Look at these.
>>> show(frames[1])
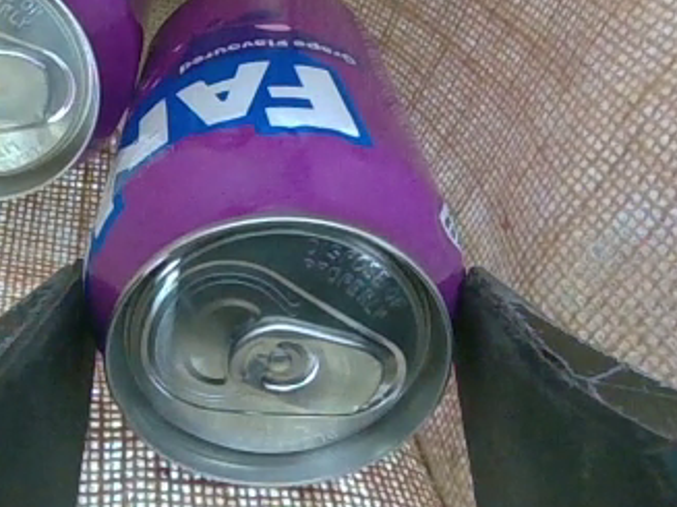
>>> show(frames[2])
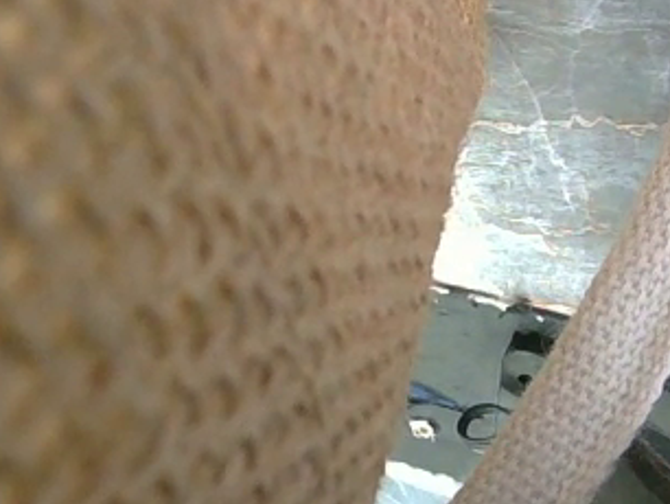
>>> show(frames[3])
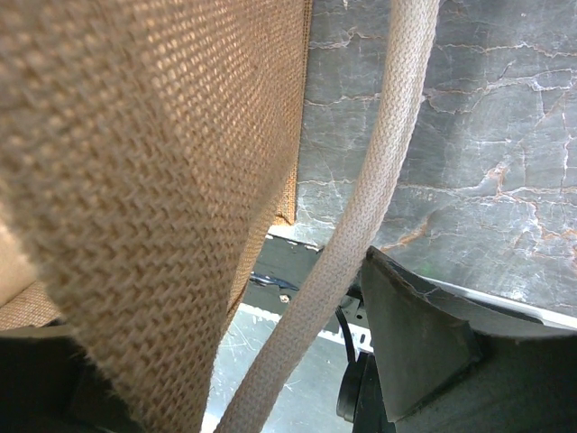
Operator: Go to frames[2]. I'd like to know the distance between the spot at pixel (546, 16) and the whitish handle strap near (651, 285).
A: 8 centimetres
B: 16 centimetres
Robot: B
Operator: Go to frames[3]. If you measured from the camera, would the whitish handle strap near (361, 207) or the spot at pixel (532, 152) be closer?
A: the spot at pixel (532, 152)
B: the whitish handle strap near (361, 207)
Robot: B
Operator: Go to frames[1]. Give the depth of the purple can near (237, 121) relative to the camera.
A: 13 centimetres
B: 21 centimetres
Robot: A
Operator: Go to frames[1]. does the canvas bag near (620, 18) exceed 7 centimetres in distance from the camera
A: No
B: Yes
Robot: B
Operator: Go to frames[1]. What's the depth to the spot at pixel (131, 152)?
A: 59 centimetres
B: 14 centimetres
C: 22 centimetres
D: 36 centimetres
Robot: B
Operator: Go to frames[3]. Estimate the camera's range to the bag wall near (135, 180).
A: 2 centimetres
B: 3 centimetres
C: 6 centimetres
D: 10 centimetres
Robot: C
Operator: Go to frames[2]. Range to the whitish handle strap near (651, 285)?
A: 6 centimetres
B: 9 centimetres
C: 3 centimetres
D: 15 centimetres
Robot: B
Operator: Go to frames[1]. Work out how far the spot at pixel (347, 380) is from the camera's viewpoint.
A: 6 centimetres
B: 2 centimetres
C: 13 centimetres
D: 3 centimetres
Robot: C
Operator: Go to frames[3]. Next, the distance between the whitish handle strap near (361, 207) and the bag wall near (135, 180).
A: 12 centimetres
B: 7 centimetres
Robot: B
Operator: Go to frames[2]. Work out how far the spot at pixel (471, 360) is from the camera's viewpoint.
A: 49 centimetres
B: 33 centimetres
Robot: B
